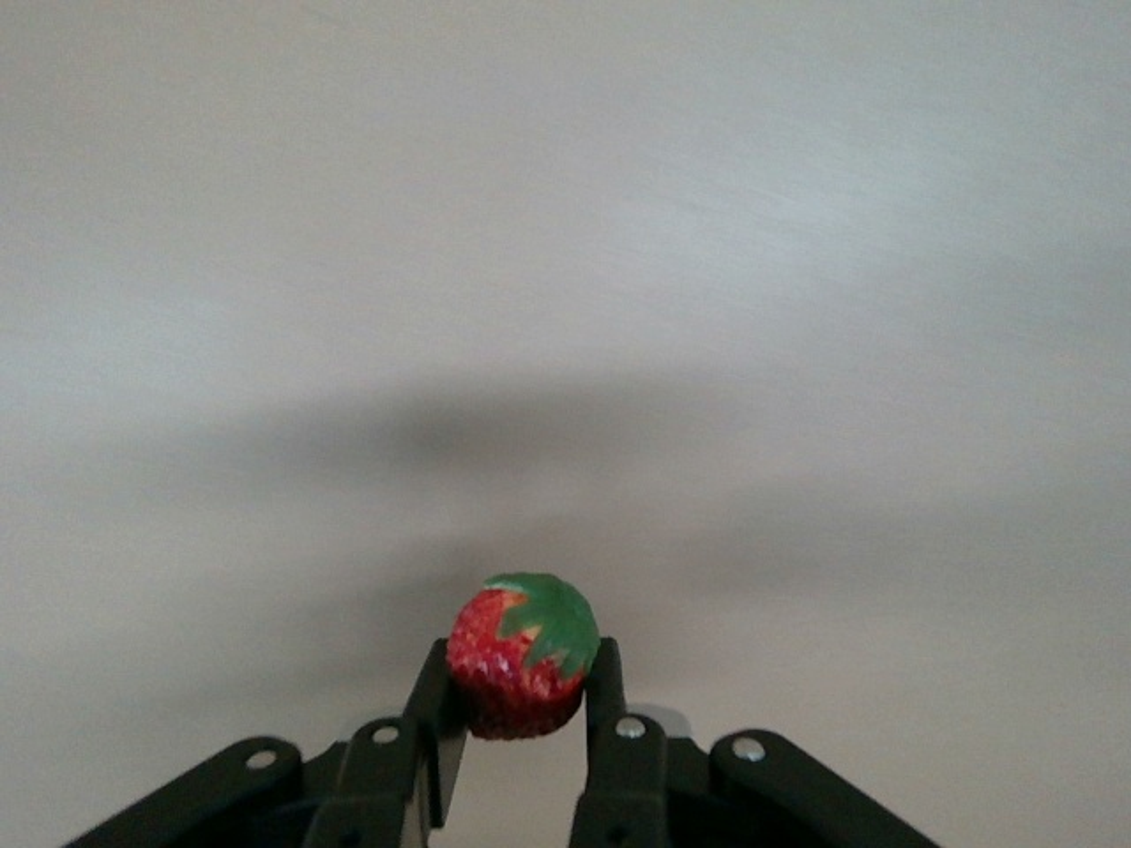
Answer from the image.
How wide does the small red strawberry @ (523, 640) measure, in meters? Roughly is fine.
0.03m
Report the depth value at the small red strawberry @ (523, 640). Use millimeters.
137mm
